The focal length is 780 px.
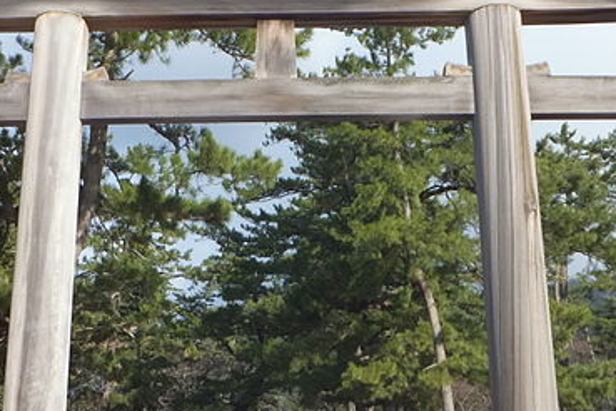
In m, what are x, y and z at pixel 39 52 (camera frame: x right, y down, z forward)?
(-3.30, -1.86, 9.57)

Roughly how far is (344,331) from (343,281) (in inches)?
77.0

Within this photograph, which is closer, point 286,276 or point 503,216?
point 503,216

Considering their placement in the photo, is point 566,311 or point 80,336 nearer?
point 80,336

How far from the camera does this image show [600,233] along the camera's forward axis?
27.7 m

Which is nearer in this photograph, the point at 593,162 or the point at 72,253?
the point at 72,253

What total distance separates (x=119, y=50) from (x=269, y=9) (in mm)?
7738

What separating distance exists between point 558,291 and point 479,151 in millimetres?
34511

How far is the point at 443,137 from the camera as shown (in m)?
25.1

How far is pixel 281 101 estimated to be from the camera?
30.9 feet

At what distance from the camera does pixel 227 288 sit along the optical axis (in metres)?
32.6

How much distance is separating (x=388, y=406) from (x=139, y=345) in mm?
11738

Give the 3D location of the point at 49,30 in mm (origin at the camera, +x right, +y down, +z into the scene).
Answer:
(-3180, -2126, 9620)

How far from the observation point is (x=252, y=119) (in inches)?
379

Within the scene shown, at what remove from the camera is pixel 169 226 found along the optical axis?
16.6m

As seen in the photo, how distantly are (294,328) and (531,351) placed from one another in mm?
21618

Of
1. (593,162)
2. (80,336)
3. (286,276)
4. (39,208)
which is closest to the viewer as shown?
(39,208)

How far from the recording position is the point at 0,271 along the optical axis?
1669 centimetres

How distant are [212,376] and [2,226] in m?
26.9

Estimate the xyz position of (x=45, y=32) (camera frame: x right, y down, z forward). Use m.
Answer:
(-3.22, -2.11, 9.62)

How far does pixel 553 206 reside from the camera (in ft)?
82.6

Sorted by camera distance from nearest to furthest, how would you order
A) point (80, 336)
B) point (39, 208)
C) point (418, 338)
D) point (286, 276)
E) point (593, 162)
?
1. point (39, 208)
2. point (80, 336)
3. point (418, 338)
4. point (286, 276)
5. point (593, 162)

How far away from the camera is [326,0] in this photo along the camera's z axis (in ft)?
32.0
